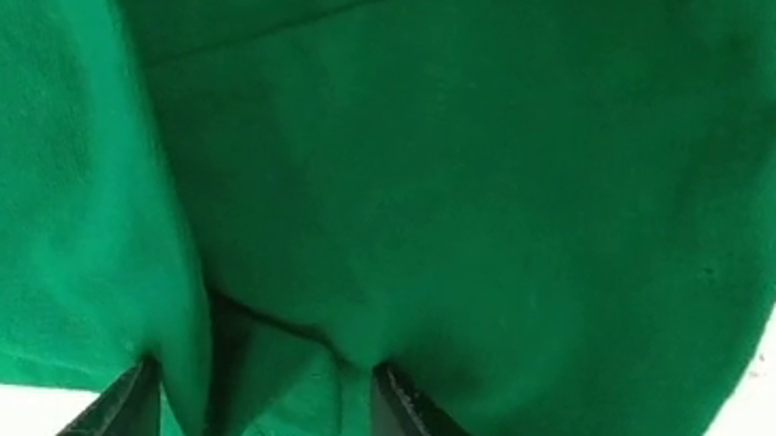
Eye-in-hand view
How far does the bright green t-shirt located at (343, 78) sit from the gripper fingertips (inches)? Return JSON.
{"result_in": 2.2}
